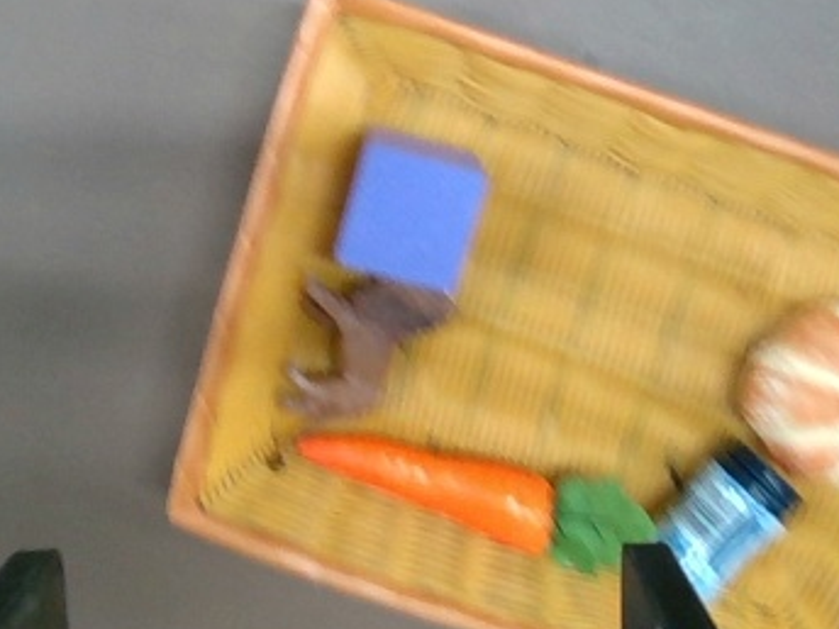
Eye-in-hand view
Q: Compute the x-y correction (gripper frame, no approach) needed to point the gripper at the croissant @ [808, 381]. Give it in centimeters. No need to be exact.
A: right: 21cm and down: 6cm
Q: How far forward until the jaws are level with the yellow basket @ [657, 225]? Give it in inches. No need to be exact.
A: about 13in
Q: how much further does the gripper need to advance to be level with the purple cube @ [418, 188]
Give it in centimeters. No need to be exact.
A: about 28cm
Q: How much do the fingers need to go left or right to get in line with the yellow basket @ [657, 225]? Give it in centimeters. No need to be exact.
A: right: 15cm
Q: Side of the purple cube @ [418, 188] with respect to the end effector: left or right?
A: right
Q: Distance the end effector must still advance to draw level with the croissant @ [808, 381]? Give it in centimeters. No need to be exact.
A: about 30cm
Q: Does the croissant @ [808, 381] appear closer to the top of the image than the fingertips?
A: yes
